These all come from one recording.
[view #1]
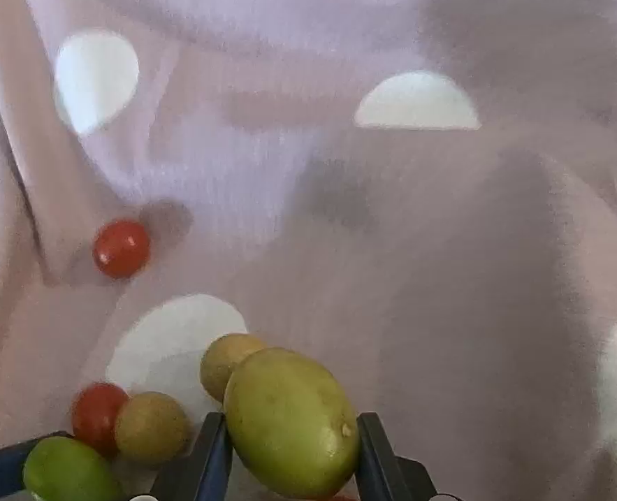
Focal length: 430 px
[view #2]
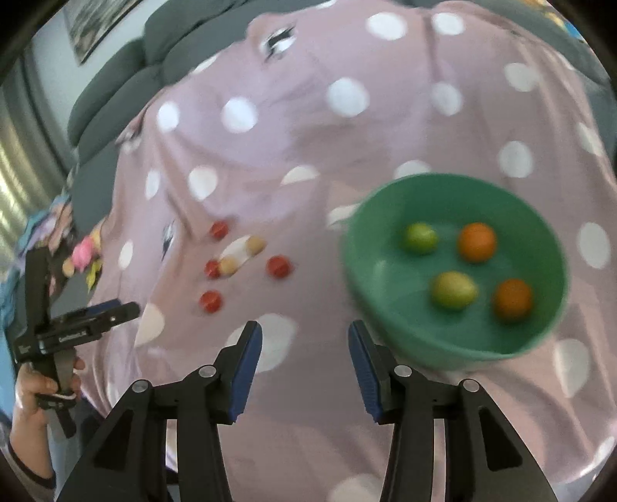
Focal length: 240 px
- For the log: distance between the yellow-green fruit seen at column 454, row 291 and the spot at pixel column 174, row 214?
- 18.1 inches.
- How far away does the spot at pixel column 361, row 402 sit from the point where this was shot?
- 6.1 inches.
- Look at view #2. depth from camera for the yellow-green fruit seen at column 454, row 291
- 6.9 inches.
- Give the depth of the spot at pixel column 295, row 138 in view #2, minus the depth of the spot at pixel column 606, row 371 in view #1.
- 11.5 inches.
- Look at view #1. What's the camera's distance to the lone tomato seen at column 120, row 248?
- 8.1 inches.
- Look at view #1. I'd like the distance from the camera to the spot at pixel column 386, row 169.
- 7.4 inches.
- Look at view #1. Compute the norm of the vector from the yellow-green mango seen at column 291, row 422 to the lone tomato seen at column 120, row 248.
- 5.9 inches.
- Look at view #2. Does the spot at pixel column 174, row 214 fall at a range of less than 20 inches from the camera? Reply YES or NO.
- YES.
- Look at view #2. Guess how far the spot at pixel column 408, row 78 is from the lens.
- 11.5 inches.
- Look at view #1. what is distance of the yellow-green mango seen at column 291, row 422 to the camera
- 3.8 inches.
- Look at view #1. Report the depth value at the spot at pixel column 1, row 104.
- 8.6 inches.
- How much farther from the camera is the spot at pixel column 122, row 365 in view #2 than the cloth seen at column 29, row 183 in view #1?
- 1.7 inches.
